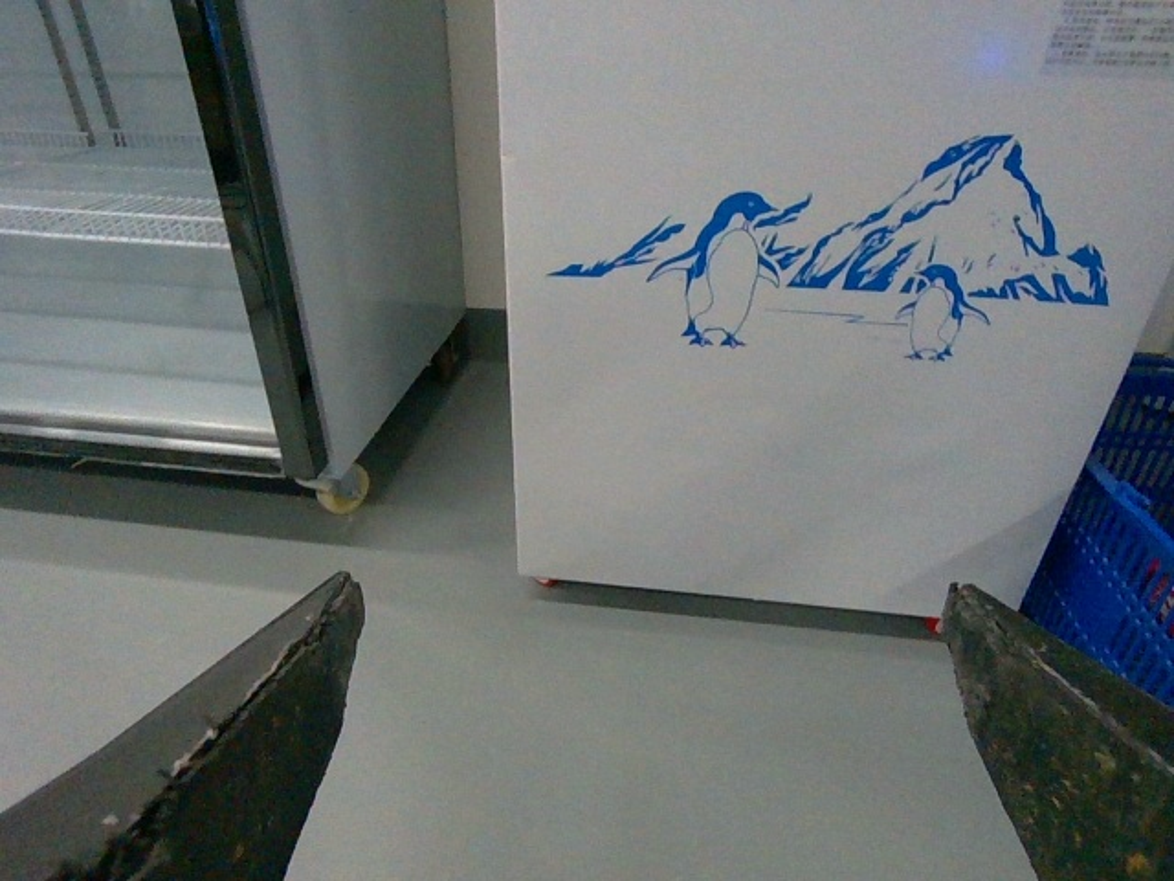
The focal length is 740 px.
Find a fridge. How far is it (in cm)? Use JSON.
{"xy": [841, 248], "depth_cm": 54.2}
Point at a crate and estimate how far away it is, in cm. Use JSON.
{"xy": [1103, 586], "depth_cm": 62.2}
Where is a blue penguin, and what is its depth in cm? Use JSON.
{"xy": [723, 257], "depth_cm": 55.8}
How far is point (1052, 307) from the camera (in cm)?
54.3
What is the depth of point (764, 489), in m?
0.668
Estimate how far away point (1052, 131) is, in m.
0.485
